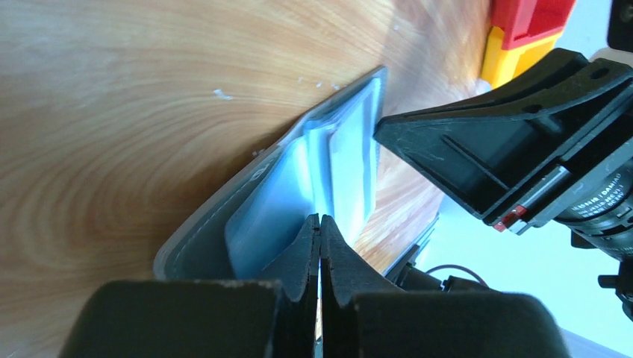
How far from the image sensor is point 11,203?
0.06m

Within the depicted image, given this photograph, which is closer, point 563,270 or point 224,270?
point 224,270

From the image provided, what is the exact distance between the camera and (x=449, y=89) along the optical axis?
35.7cm

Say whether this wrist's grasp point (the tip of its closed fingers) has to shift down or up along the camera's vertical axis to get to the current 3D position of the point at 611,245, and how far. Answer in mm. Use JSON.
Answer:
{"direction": "down", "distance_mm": 24}

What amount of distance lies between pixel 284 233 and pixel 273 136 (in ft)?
0.14

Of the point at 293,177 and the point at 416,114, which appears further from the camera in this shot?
the point at 416,114

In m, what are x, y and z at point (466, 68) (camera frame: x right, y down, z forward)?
(0.176, -0.139, 0.392)

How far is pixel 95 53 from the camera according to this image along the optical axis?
0.213ft

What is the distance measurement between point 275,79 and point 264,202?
45 mm

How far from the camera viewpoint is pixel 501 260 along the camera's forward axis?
0.71m

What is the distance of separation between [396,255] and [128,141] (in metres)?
0.44

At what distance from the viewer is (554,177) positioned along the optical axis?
0.558 ft

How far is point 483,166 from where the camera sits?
7.07 inches

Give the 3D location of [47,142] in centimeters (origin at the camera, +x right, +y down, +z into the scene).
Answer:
(-5.5, -0.8, 6.4)

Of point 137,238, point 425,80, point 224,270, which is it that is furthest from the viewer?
point 425,80

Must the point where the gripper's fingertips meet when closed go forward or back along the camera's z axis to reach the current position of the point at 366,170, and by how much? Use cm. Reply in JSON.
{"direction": "forward", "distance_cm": 4.8}

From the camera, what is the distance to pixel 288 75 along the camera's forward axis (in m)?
0.12

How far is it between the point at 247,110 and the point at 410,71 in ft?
0.52

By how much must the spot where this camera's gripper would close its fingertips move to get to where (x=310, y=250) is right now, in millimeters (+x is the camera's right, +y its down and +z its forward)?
(-2, 3, -51)

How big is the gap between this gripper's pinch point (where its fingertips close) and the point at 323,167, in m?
0.03

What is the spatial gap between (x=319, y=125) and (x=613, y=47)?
190 mm

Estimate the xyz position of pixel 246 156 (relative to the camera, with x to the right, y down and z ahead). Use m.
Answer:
(-0.027, -0.009, 0.116)

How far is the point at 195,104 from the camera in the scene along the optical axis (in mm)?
89

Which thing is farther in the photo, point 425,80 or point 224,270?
point 425,80

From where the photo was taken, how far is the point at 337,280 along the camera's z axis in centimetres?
7.6

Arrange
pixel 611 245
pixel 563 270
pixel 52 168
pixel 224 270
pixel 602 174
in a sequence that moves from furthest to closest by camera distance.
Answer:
pixel 563 270 → pixel 611 245 → pixel 602 174 → pixel 224 270 → pixel 52 168

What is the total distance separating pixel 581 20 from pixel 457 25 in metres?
0.50
